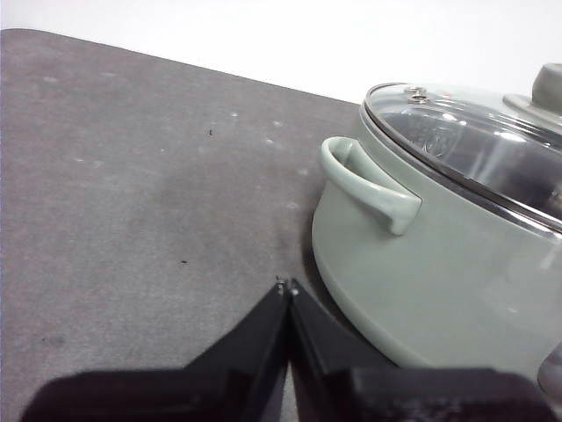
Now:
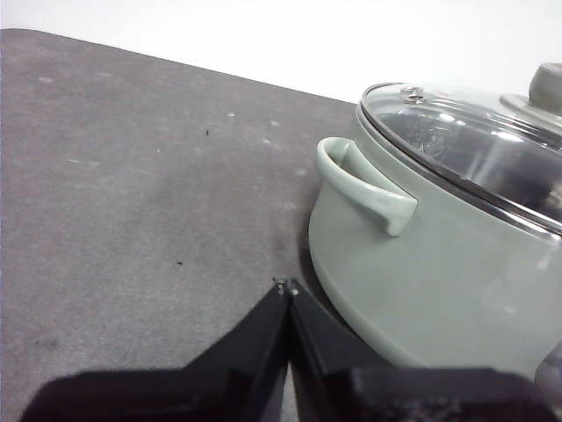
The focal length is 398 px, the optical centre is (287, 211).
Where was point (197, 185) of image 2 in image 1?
[200, 185]
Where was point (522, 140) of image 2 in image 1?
[524, 140]
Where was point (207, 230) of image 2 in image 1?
[211, 229]
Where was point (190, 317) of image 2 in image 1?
[194, 315]
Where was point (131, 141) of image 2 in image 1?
[135, 140]
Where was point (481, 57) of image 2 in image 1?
[483, 58]
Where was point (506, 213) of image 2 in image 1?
[509, 212]
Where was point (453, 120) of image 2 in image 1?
[456, 120]
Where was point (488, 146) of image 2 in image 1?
[491, 146]
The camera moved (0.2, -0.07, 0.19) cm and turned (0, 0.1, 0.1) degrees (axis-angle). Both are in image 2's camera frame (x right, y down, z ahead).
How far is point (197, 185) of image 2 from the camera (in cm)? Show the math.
Match in image 1: (200, 185)
Lens distortion: small
With the camera's turn undone = (200, 185) rotated by (0, -0.1, -0.1) degrees = (199, 185)
Shift in x = 199 - 197 = 2 px, too small to triangulate
Depth by eye ≈ 39.3 cm
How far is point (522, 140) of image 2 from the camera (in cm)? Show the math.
Match in image 1: (524, 140)
Lens distortion: small
With the camera's turn undone = (524, 140) rotated by (0, -0.1, -0.1) degrees = (523, 140)
Shift in x = 523 - 522 = 1 px, too small to triangulate
Depth by eye ≈ 33.5 cm
